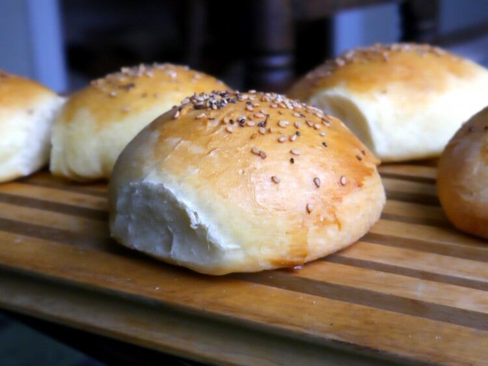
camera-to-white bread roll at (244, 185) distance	292 mm
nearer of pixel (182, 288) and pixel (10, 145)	pixel (182, 288)
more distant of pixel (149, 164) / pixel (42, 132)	pixel (42, 132)
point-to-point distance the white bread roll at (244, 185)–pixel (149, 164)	33 mm
